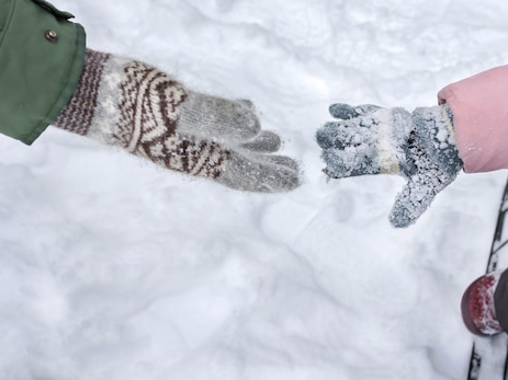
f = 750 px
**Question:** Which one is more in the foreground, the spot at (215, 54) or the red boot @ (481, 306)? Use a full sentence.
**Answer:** Of the spot at (215, 54) and the red boot @ (481, 306), the shallower in depth is the red boot @ (481, 306).

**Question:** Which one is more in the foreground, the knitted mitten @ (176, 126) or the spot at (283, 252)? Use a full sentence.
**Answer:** Of the knitted mitten @ (176, 126) and the spot at (283, 252), the shallower in depth is the knitted mitten @ (176, 126).

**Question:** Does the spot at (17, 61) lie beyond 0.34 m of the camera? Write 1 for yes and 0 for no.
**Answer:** 1

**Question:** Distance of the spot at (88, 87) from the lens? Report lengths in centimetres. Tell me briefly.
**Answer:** The depth of the spot at (88, 87) is 71.5 cm.

